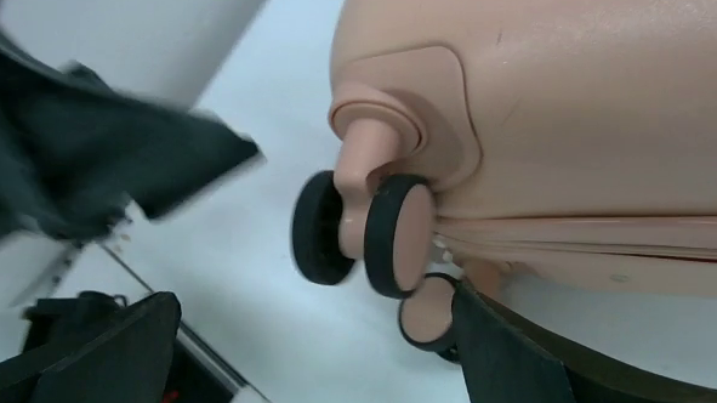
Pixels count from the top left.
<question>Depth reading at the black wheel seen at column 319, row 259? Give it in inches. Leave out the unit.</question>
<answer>8.4</answer>
